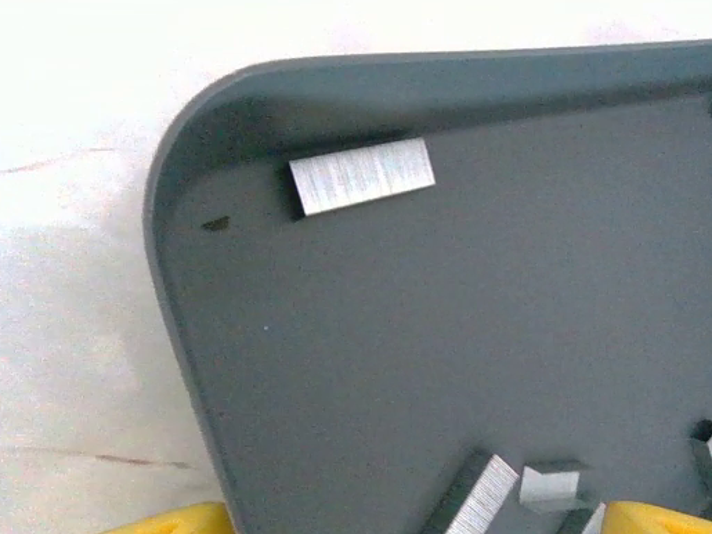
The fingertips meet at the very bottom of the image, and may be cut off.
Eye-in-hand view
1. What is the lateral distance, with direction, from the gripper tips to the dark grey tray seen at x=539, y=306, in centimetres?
Around 3.8 centimetres right.
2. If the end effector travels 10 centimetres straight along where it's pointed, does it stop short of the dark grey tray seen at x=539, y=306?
no
